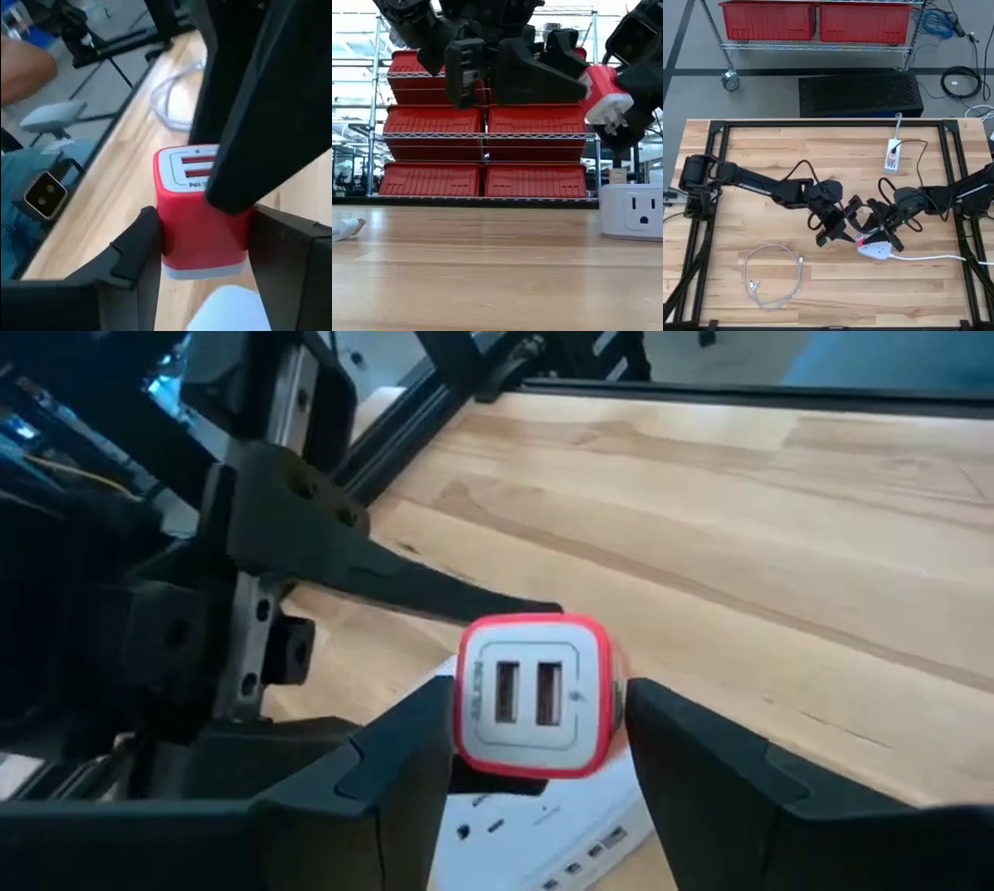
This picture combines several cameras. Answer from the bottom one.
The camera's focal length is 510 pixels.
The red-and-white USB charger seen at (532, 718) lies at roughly 97 mm from the camera.
